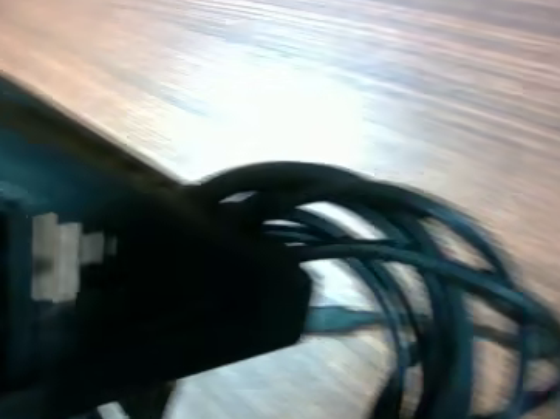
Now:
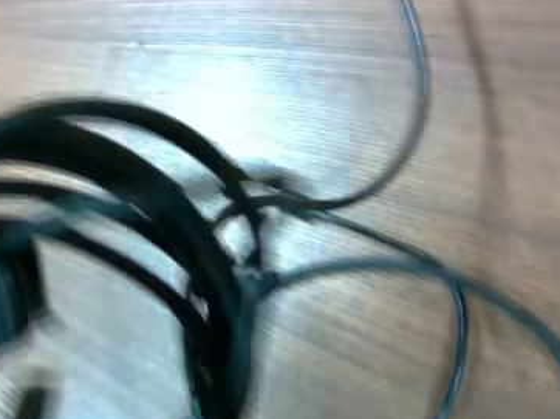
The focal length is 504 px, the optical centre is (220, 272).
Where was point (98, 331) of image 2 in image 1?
hidden
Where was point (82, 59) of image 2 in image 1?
[215, 55]
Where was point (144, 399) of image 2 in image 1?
[207, 401]
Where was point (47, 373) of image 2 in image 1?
hidden
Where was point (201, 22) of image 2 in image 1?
[350, 49]
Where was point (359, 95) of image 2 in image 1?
[506, 159]
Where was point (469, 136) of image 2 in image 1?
out of view
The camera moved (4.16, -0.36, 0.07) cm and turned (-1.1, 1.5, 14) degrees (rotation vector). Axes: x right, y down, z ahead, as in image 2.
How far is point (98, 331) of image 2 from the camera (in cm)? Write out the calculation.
In image 1: hidden, so can't triangulate
Estimated depth ≈ 28.4 cm
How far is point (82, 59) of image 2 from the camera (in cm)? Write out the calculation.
In image 1: (215, 55)
Lens distortion: small
Without the rotation = (215, 55) rotated by (1.1, -1.5, -14) degrees = (148, 52)
Disparity in x = 148 − 82 = 66 px
Pixels from centre = 148 − 220 = -72 px
Depth = (focal length × move right − pixels from centre × move ahead) / disparity = (504 × 4.16 − (-72) × 0.07) / 66 = (2096.64 − (-5.04)) / 66 = 2101.68 / 66 = 31.8 cm
